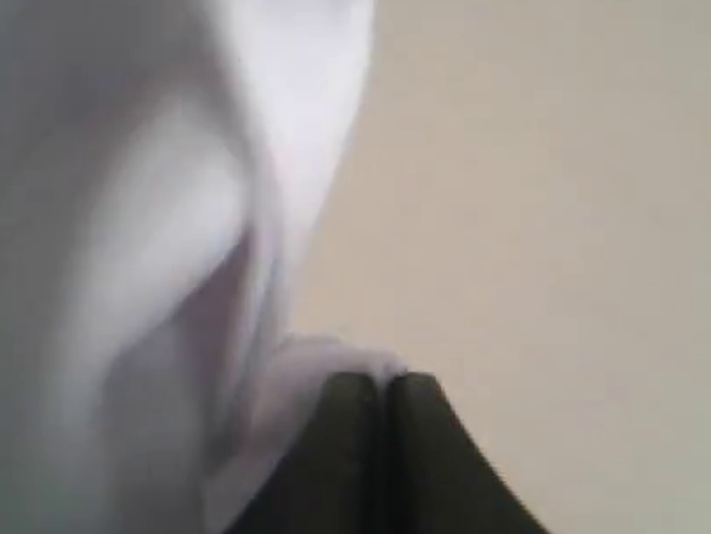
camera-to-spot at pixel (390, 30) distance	0.195 m
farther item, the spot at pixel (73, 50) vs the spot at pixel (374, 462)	the spot at pixel (73, 50)
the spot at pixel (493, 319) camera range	0.189 m
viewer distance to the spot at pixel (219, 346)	0.173 m
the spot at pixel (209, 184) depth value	0.177 m
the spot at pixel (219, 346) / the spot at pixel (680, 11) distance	0.123 m
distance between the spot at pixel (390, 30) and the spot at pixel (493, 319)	0.069 m
